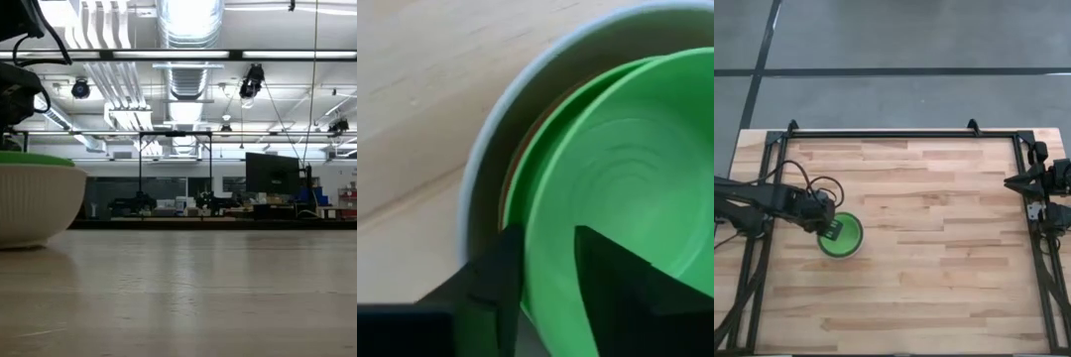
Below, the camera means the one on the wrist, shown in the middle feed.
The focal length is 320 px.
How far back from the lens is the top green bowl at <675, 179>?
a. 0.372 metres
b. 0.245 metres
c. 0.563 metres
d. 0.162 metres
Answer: d
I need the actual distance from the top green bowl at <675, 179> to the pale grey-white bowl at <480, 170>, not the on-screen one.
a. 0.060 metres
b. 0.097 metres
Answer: b
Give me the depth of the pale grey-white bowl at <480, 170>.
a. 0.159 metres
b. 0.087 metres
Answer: a
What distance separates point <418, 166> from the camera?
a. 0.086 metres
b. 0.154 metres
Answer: b
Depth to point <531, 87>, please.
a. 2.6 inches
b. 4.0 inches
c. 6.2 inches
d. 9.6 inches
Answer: c
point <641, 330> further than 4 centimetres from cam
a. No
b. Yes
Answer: b
